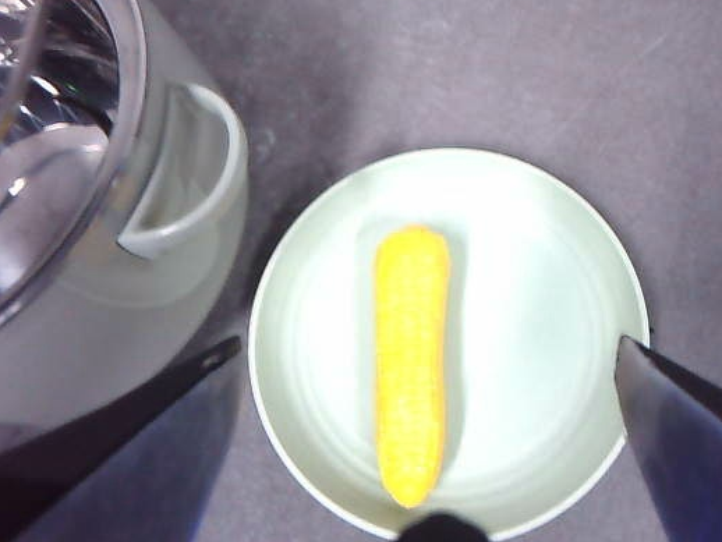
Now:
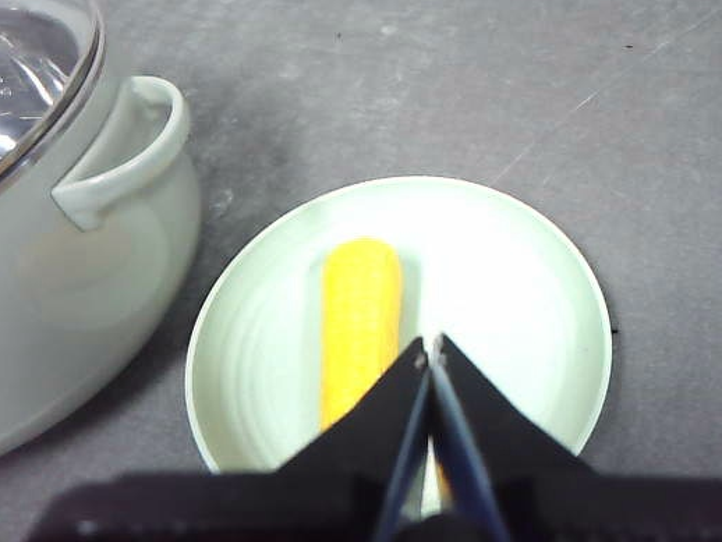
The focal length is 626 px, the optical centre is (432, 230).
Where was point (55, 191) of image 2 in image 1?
[121, 239]
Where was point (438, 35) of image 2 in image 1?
out of view
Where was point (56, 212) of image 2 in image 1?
[124, 253]
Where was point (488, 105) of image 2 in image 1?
[547, 39]
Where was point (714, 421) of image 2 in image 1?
out of view
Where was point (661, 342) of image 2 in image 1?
[693, 345]
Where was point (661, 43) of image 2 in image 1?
out of view
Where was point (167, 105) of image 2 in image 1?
[222, 121]
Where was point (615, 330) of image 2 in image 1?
[652, 329]
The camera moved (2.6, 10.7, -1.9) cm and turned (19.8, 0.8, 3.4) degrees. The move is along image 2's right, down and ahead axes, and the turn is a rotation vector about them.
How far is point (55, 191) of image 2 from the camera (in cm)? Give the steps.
Match in image 1: (121, 239)
Lens distortion: small
With the camera's turn undone = (121, 239) rotated by (-19.8, -0.8, -3.4) degrees = (94, 488)
Shift in y = 488 - 191 = 297 px
Pixels from centre = 488 - 230 = 258 px
Depth = (focal length * move down - pixels from centre * move ahead) / shift = (626 * 10.7 - 258 * (-1.9)) / 297 = (6698.2 - (-490.2)) / 297 = 7188.4 / 297 = 24.2 cm
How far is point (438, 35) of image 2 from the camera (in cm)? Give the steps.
Match in image 1: out of view, so can't triangulate
Estimated depth ≈ 50.4 cm
